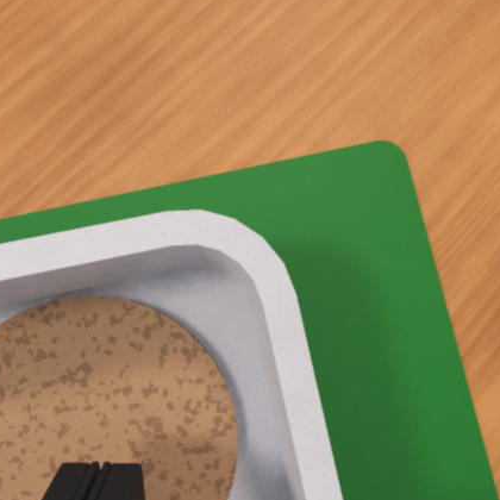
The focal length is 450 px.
### Find the left/right offset of the coaster at column 81, row 411 relative to the tips of the gripper.
13 mm left

### Q: how far are the fingertips from the point at column 93, row 392?
A. 82 mm
B. 29 mm
C. 137 mm
D. 49 mm
B.

### Give the along-axis distance from the fingertip plane to the coaster at column 81, row 411.
A. 104 mm
B. 22 mm
C. 47 mm
D. 227 mm
B.

